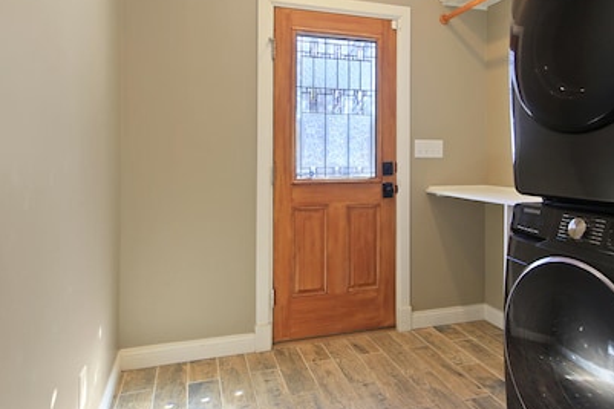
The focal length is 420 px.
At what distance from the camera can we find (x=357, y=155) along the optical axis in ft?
8.90

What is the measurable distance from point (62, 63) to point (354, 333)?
2.22 m

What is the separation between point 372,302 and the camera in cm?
283

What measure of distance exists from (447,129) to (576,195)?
1.81 meters

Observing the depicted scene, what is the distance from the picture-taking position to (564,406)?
120cm

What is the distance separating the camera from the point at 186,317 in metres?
2.59

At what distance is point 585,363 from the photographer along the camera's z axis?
1.09 meters

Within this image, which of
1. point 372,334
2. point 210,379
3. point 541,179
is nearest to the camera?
point 541,179

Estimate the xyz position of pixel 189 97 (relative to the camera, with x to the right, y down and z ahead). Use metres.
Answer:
(-0.66, -0.63, 2.45)

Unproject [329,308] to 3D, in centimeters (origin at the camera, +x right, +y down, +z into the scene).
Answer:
(16, 65, 277)

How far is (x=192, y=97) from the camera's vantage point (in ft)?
8.06

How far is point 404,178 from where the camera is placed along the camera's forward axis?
109 inches

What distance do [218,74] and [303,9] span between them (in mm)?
670

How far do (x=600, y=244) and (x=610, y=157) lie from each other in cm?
22

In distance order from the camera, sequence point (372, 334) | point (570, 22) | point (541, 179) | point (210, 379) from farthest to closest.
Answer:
point (372, 334) → point (210, 379) → point (541, 179) → point (570, 22)

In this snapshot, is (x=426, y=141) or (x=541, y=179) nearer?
(x=541, y=179)

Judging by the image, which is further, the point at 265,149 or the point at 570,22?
the point at 265,149

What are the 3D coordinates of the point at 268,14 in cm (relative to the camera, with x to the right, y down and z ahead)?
(-23, -116, 248)

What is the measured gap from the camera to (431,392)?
210 centimetres

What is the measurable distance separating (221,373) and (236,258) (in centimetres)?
61

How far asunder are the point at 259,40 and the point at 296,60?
25cm

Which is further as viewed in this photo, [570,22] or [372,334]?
[372,334]

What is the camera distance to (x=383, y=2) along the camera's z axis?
2635 mm
